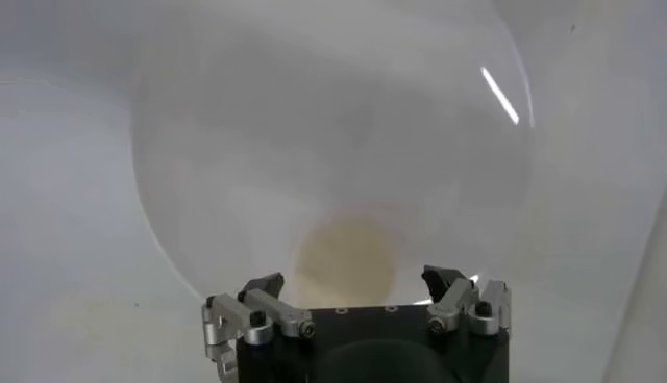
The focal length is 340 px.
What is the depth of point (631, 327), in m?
0.346
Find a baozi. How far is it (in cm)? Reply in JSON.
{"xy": [346, 258], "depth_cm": 29.2}
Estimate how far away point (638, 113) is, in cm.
33.1
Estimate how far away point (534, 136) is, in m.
0.312
